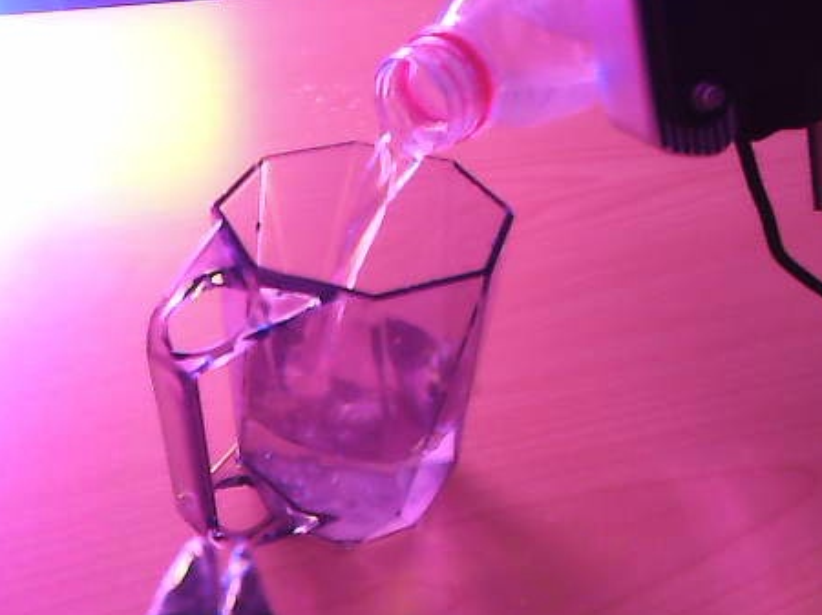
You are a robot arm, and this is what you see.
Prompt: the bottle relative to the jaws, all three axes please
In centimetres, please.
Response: right by 6.6, up by 1.3, forward by 16.7

